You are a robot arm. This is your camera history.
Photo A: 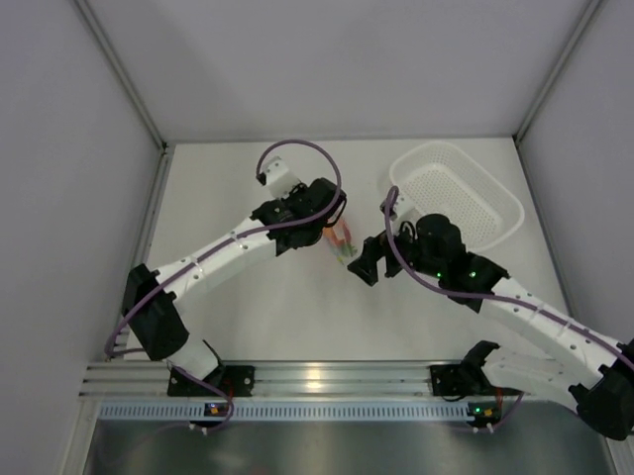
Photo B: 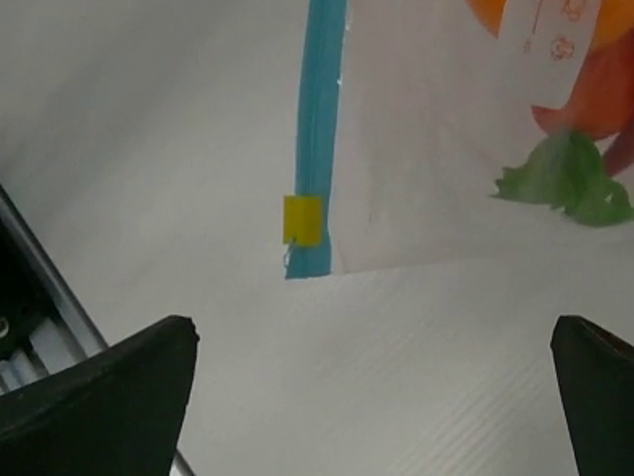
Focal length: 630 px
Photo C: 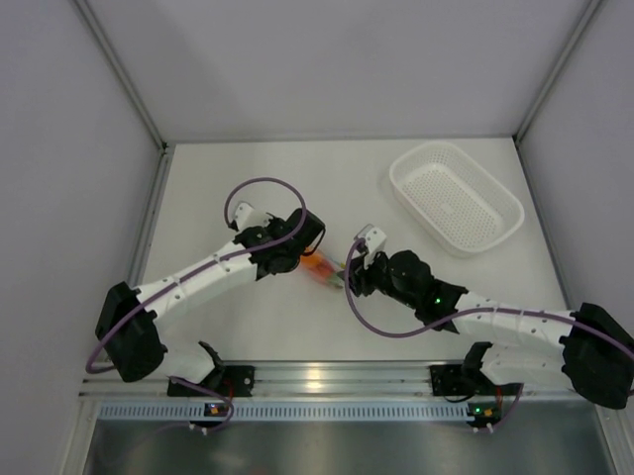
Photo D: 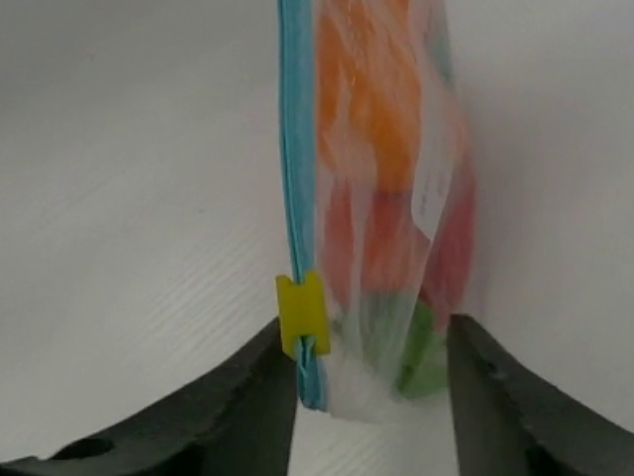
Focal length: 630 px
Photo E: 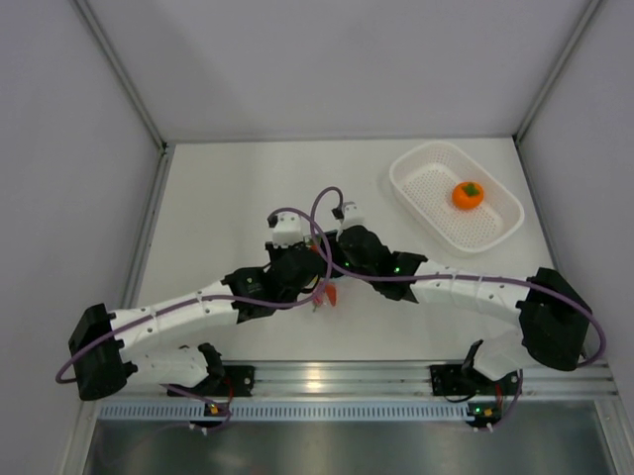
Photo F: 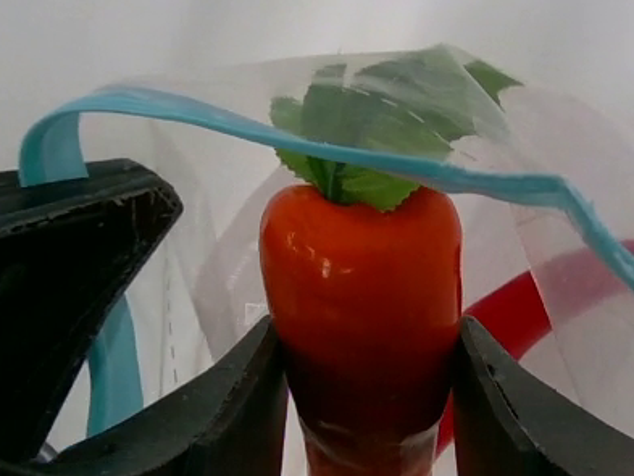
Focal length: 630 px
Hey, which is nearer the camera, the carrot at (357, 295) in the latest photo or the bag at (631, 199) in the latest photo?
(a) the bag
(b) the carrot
(b)
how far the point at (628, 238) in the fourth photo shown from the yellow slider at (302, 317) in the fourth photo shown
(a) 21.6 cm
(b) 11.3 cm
(a)
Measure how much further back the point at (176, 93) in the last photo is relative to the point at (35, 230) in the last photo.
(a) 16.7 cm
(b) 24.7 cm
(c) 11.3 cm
(b)
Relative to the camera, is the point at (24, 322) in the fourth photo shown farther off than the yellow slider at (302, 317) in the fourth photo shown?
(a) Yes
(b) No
(a)
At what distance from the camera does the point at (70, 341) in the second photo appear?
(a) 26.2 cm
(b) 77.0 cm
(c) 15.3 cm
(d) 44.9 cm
(d)
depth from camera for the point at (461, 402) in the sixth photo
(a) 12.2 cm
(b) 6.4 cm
(a)
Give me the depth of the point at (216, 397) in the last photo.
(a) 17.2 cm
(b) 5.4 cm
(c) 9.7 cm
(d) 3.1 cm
(c)
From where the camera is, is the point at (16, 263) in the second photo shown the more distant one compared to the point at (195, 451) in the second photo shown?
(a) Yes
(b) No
(a)
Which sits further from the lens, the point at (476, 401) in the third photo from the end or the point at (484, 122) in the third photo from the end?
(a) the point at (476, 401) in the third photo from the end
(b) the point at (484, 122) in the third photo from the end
(b)
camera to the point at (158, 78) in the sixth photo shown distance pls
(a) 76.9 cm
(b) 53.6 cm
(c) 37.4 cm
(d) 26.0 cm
(c)
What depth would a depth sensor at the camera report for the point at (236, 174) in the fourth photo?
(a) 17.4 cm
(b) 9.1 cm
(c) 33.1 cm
(c)
